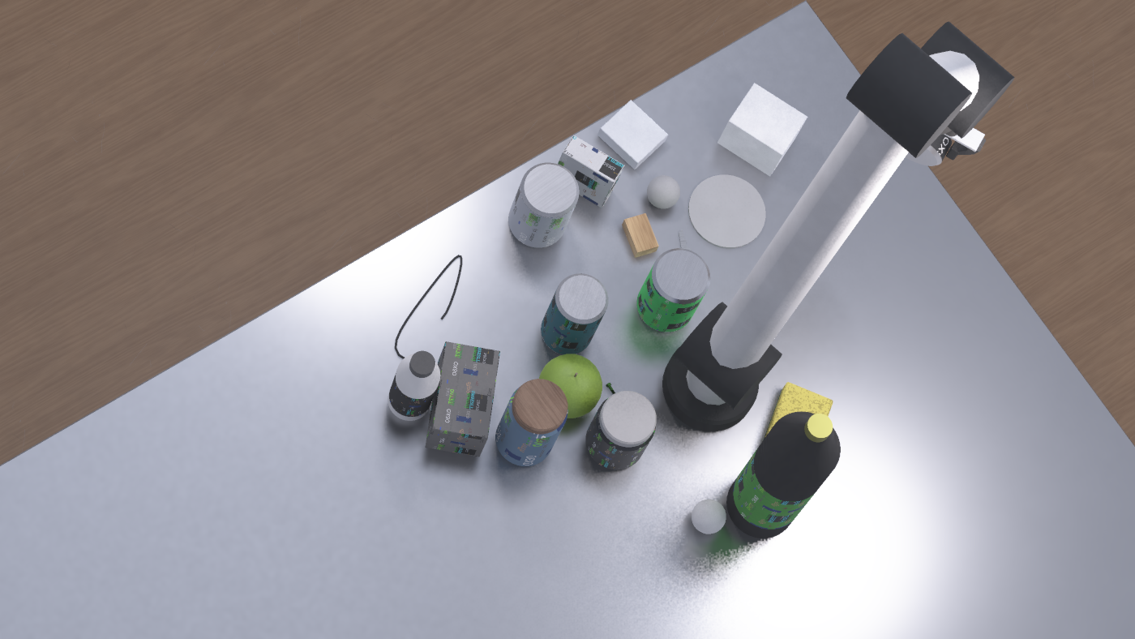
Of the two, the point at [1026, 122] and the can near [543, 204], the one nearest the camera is the can near [543, 204].
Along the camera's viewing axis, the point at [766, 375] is 3.95 meters out.
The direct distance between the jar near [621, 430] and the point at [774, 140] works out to 0.46 meters.
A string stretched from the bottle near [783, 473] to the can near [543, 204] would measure 0.48 meters.
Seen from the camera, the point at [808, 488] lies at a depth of 3.78 meters.
